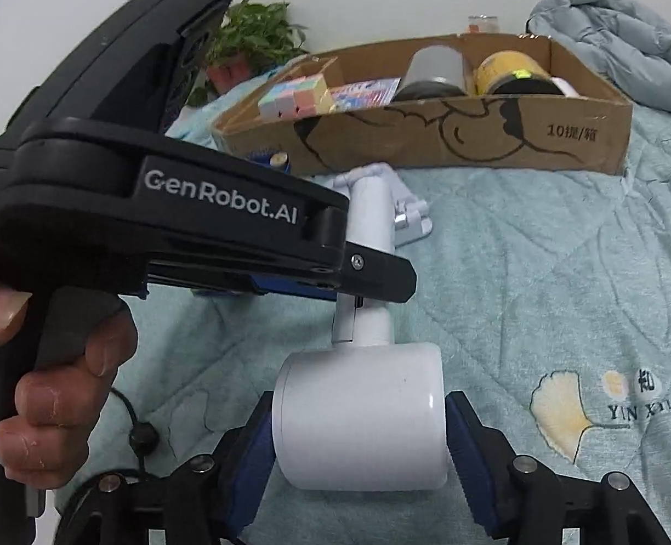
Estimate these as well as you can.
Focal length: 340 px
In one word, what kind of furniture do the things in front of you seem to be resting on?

Bed

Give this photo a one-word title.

Grasping

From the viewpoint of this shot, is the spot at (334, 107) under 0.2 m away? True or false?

False.

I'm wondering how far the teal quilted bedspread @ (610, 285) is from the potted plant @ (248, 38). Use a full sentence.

The segment joining the potted plant @ (248, 38) and the teal quilted bedspread @ (610, 285) has a length of 0.979 m.

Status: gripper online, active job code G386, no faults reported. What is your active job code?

G386

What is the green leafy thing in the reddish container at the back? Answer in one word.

Plant

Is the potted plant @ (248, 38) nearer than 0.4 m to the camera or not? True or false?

False.

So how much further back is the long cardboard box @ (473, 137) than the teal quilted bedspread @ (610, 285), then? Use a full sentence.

Measured from the camera, the long cardboard box @ (473, 137) sits behind the teal quilted bedspread @ (610, 285) by 0.117 m.

